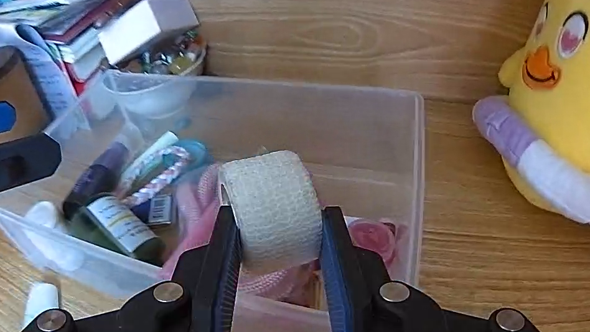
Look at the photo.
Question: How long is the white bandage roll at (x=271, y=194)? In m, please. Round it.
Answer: About 0.04 m.

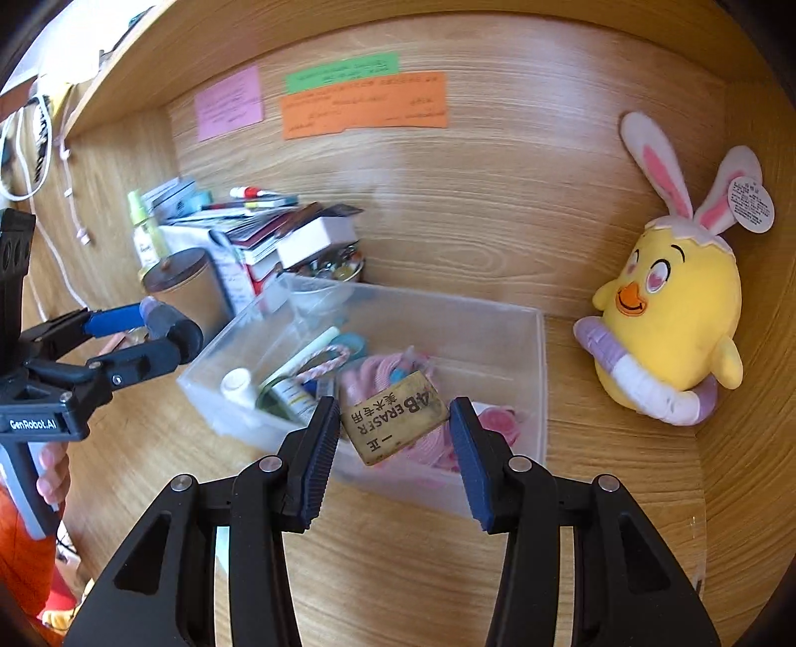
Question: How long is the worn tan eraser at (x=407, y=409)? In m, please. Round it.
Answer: About 0.04 m.

